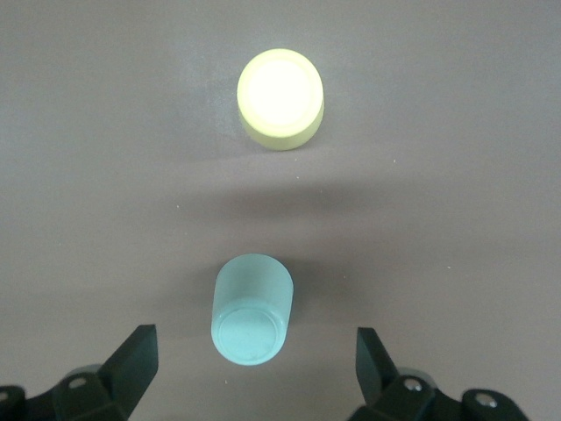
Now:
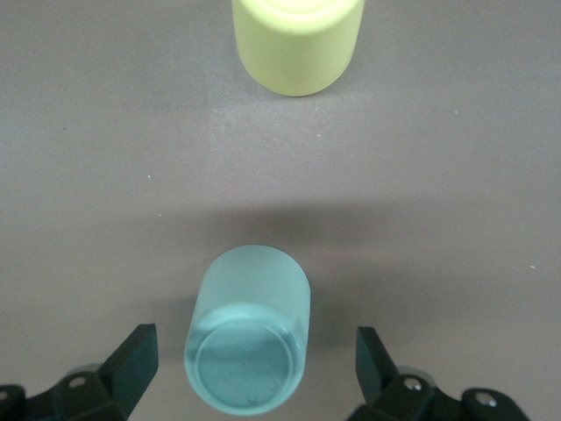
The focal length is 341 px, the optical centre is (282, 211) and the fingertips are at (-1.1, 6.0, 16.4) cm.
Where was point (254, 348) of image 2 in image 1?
[254, 325]
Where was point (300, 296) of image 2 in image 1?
[285, 291]
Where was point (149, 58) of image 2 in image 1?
[177, 124]
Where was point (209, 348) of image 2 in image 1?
[226, 326]
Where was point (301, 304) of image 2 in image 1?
[286, 296]
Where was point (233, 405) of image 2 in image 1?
[242, 359]
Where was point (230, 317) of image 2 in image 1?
[238, 306]
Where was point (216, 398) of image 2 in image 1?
[232, 355]
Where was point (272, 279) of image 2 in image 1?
[265, 280]
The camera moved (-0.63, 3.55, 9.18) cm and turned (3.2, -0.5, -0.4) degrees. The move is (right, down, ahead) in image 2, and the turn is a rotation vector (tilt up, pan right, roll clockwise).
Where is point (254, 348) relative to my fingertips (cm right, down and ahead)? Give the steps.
In image 1: (254, 325)
Lens distortion: small
Corrected for the turn = (254, 325) rotated by (-3.2, 0.5, 0.4) degrees = (256, 346)
Parallax in x = 256 − 254 = 2 px, too small to triangulate
Depth by eye ≈ 15.0 cm
Right of the camera = (x − centre x) × depth ÷ focal length = (254 − 282) × 15.0 ÷ 341 = -1.2 cm
Down from the camera = (y − centre y) × depth ÷ focal length = (348 − 211) × 15.0 ÷ 341 = 6.0 cm
Offset = (right, down, depth) − fingertips = (-1.2, 6.0, 15.0) − (-1.1, 6.0, 16.4) = (-0.1, 0.0, -1.4) cm
Between the fingers? yes
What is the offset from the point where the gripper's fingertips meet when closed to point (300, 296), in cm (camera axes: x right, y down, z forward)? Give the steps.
In image 1: (285, 291)
Lens distortion: small
Corrected for the turn = (285, 291) rotated by (-3.2, 0.5, 0.4) degrees = (287, 311)
Parallax in y = 311 − 296 = 15 px
Pixels from centre = 311 − 211 = 100 px
Depth = (focal length × move down − pixels from centre × move ahead) ÷ parallax = (341 × 3.55 − 100 × 9.18) ÷ 15 = (1210.55 − 918) ÷ 15 = 292.55 ÷ 15 = 19.5 cm
Right of the camera = (x − centre x) × depth ÷ focal length = (300 − 282) × 19.5 ÷ 341 = 1.0 cm
Down from the camera = (y − centre y) × depth ÷ focal length = (296 − 211) × 19.5 ÷ 341 = 4.9 cm
Offset = (right, down, depth) − fingertips = (1.0, 4.9, 19.5) − (-1.1, 6.0, 16.4) = (2.1, -1.1, 3.1) cm
Between the fingers? no
